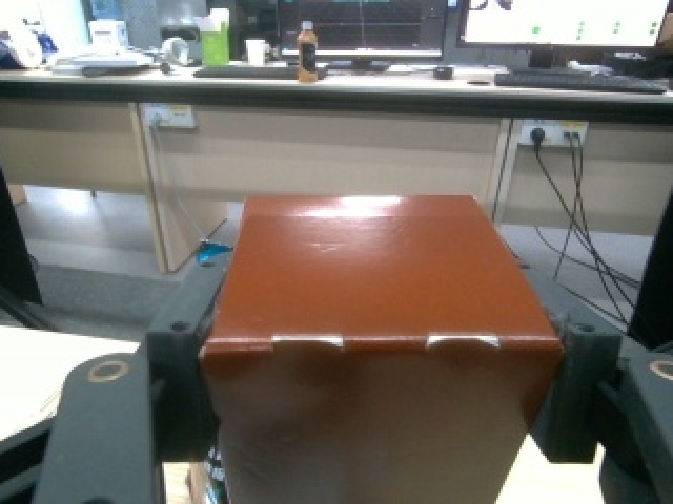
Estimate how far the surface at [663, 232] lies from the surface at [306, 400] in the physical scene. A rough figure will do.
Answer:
1.22 m
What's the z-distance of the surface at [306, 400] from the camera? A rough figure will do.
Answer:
0.07 m
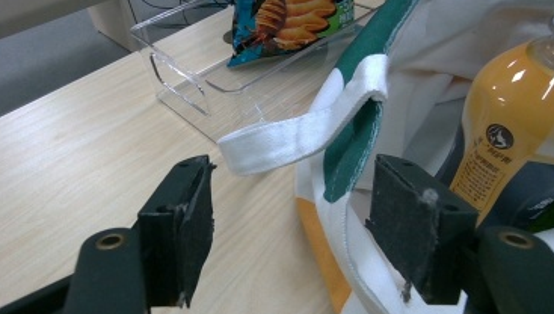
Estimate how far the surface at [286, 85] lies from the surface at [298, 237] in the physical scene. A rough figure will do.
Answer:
0.12 m
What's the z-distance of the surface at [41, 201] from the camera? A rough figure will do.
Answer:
0.26 m
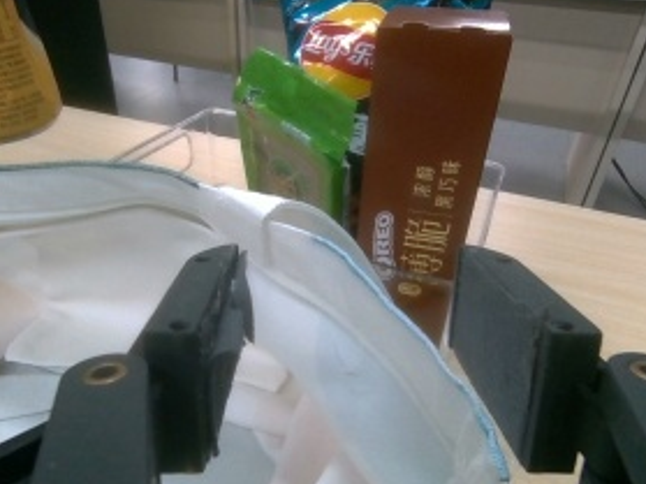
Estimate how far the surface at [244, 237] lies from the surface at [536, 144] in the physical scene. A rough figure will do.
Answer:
2.27 m
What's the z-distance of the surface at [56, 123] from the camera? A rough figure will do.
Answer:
0.61 m
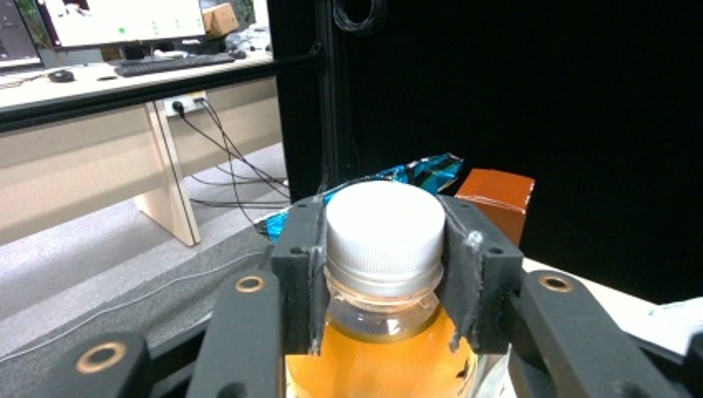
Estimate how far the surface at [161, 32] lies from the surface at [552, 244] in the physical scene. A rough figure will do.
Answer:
1.74 m
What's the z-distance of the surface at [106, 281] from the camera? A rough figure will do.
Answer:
1.44 m
